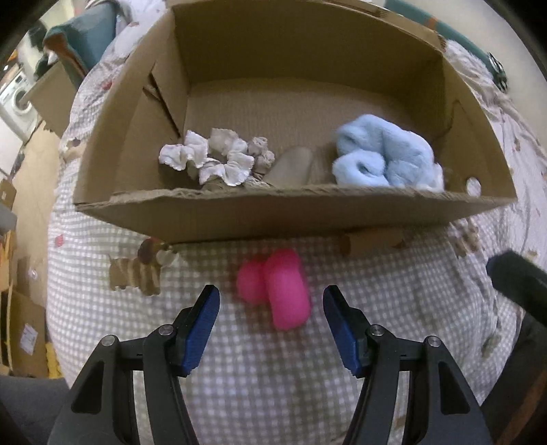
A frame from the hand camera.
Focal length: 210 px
### Give an estimate of the distance between the cardboard box located at x=285, y=71 and the pink soft roll located at x=285, y=283.
A) 10.1 centimeters
B) 45.2 centimeters
C) 4.8 centimeters
D) 21.4 centimeters
D)

### Please tell me the depth of the pink soft roll located at x=285, y=283 as seen from the camera.
A) 11.0 centimeters
B) 21.9 centimeters
A)

### Judging by the image, how wide do you think the pink soft roll located at x=285, y=283 is in cm?
2.2 centimeters

